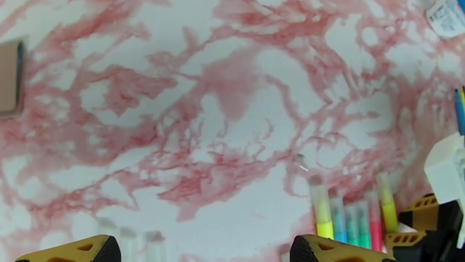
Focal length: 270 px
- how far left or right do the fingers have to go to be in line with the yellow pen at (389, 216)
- right 19.2 centimeters
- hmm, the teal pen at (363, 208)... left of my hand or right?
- right
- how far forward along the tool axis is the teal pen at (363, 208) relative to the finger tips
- approx. 9.4 centimeters
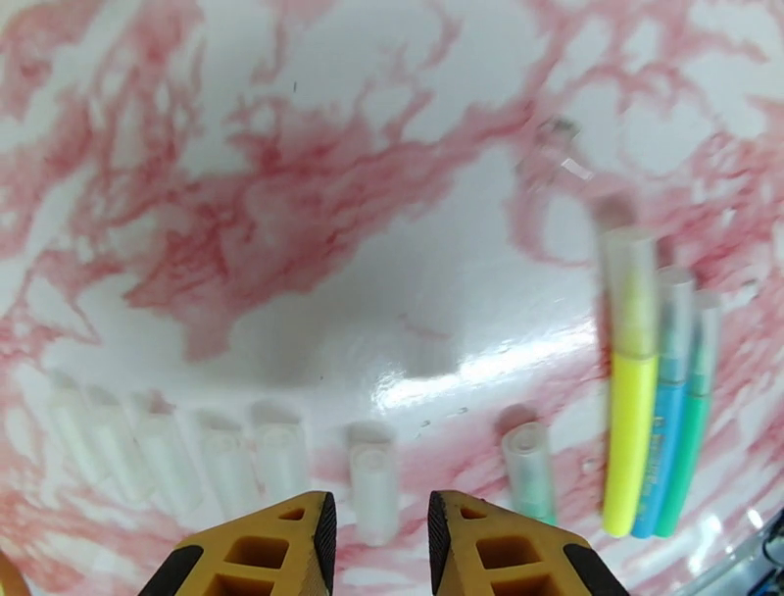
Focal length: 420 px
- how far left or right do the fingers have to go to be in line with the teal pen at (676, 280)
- right 8.6 centimeters
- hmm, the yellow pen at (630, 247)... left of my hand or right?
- right
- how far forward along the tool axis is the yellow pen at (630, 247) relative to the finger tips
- approx. 3.6 centimeters
